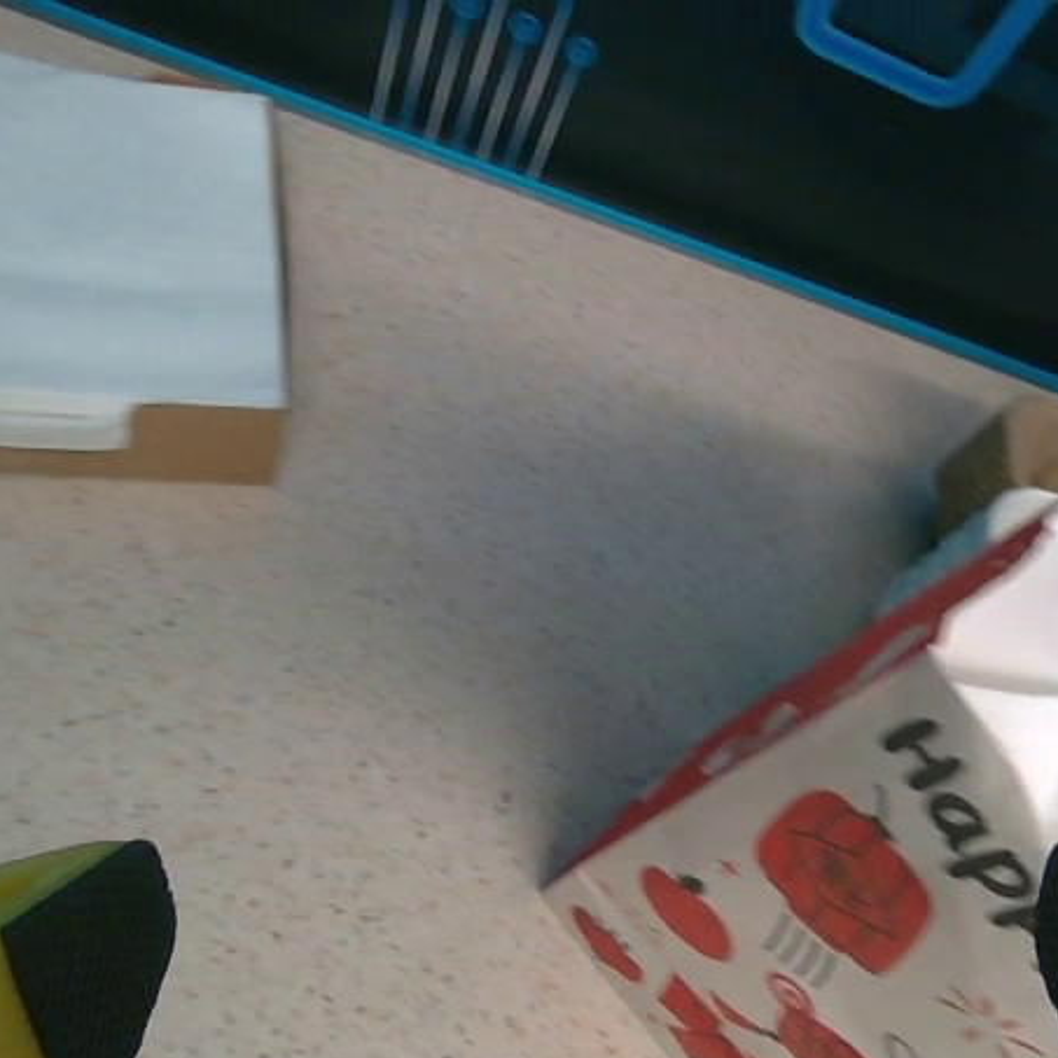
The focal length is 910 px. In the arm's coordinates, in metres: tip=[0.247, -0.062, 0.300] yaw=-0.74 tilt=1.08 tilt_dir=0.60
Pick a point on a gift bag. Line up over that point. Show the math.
Gift bag: pixel (848, 865)
Going straight down, the gripper lands at: (279, 1054)
Offset right in the image ≈ 0.104 m
Offset up in the image ≈ 0.034 m
Image right, in the arm's axes = (cos(yaw), sin(yaw)) = (cos(-0.74), sin(-0.74)) = (0.738, -0.674)
Image up, in the arm's axes = (-sin(yaw), cos(yaw)) = (0.674, 0.738)
Move = offset right * image right + offset up * image up = 0.104 * (0.738, -0.674) + 0.034 * (0.674, 0.738) = (0.100, -0.045) m
New position = tip + move = (0.247, -0.062) + (0.100, -0.045) = (0.347, -0.107) m
Length of the move = sqrt(0.100^2 + (-0.045)^2) = 0.110 m
Lined up before the move (within 0.02 m)? 0.110 >= 0.02, so no
